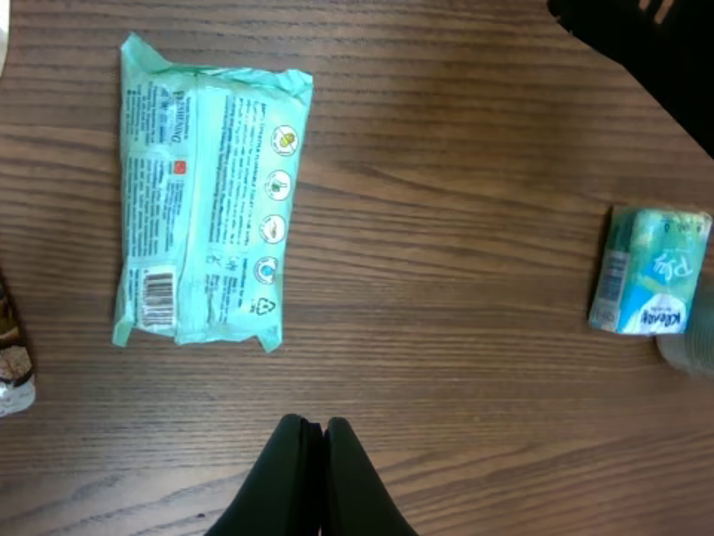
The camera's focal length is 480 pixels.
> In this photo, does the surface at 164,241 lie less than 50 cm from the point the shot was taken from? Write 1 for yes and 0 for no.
1
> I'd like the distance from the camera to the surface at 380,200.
about 25.3 cm
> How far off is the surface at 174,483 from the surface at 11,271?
about 13.1 cm
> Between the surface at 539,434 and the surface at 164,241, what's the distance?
about 26.6 cm
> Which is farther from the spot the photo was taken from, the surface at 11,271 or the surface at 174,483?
the surface at 174,483
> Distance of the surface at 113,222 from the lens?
about 20.8 cm
